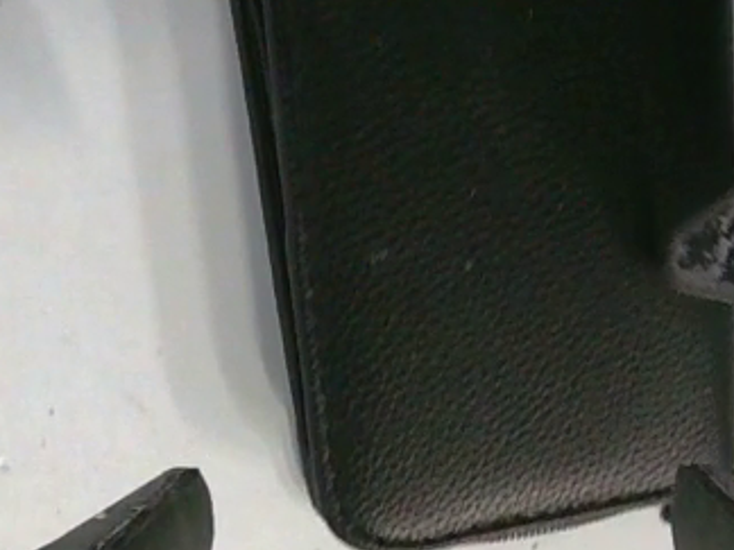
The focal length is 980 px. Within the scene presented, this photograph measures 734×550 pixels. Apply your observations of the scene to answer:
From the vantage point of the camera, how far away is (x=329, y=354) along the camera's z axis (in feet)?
0.685

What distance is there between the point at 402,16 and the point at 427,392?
3.10 inches

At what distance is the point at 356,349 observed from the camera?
210 mm

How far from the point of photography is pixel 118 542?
0.361 ft

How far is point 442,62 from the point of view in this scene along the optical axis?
0.206 metres

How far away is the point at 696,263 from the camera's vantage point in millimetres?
196

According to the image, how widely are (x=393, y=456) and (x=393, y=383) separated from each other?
0.053 ft

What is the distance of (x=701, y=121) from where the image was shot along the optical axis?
0.219 m

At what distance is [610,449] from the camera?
22.2 centimetres

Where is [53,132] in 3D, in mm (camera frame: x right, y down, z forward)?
(-62, -28, 204)

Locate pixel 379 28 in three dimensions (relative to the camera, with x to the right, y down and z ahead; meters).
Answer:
(0.003, -0.049, 0.202)

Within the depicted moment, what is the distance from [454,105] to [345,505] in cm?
8.8

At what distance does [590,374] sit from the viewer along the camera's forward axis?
0.220m

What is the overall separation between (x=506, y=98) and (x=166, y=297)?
0.084 m

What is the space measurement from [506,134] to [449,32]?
24mm

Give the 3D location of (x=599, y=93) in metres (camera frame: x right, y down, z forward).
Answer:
(0.051, -0.039, 0.214)

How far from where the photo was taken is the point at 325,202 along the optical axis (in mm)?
204

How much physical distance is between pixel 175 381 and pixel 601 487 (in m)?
0.100
